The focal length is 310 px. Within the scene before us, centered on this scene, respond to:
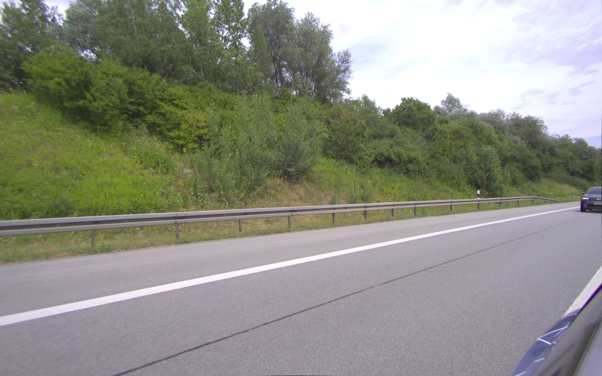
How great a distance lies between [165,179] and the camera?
14.0 metres

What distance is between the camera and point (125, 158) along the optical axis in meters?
13.9

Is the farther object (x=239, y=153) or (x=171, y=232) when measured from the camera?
(x=239, y=153)

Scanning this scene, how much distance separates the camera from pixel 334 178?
20993 mm

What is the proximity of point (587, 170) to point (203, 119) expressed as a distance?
292 feet

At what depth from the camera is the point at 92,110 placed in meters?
15.1

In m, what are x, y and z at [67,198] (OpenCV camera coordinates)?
(-7.48, 0.44, 10.12)

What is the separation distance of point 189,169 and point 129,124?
471 centimetres

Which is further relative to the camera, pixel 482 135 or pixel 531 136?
pixel 531 136

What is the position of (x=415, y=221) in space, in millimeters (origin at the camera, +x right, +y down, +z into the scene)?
(4902, 1471, 12867)

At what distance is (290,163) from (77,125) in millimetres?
10808

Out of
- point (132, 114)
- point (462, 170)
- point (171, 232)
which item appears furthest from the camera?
point (462, 170)

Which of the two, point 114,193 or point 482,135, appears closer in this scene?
point 114,193

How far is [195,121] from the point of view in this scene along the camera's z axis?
17.2 metres

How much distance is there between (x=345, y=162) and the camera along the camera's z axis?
23664 millimetres

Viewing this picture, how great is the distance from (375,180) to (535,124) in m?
65.3

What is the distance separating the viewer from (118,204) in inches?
437

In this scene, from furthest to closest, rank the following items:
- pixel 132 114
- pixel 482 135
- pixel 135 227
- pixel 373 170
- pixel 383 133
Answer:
pixel 482 135
pixel 383 133
pixel 373 170
pixel 132 114
pixel 135 227

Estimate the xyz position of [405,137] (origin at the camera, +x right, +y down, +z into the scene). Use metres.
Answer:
(9.75, -4.09, 27.88)

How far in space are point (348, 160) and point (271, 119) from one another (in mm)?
8716

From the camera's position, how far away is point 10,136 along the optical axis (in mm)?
12382

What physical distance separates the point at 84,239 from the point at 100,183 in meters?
2.78

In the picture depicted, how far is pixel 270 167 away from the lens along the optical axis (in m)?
16.2
